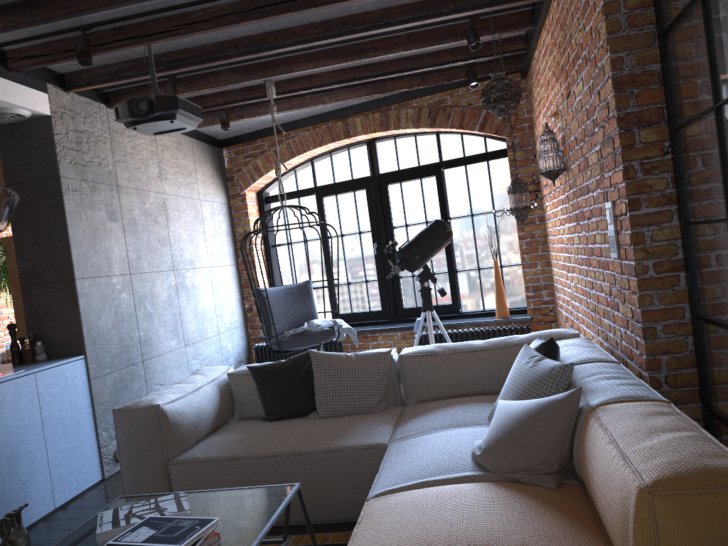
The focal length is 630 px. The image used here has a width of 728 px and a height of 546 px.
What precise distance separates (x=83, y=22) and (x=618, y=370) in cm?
328

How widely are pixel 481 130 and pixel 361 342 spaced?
7.80 feet

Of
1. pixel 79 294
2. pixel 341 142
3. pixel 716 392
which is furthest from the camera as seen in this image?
pixel 341 142

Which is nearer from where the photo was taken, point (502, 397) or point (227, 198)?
point (502, 397)

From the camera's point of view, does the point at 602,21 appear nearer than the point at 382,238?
Yes

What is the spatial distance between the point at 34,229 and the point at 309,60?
2185 millimetres

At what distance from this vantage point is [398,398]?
368cm

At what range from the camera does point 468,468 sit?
2.30m

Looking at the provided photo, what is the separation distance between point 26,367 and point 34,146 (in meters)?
1.44

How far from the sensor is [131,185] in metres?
4.96

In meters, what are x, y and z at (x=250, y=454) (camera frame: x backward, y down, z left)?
(-3.04, 0.86, 0.55)

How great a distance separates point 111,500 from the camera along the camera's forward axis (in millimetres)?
3748

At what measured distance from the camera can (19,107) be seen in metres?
3.84

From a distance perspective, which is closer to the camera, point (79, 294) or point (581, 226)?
point (581, 226)

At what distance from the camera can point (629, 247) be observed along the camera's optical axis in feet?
8.67

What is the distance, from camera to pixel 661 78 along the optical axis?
2535 mm

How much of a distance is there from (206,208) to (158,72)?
232cm

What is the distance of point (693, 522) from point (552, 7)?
3.15 m

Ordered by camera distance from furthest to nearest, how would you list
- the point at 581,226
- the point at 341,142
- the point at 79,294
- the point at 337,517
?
the point at 341,142
the point at 79,294
the point at 581,226
the point at 337,517

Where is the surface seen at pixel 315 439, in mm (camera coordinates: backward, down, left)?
(-3076, 794, 238)

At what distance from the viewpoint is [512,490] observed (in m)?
2.06

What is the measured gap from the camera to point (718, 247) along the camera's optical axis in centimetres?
221

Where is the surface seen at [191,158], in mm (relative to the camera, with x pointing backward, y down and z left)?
(-6139, -1158, 1679)
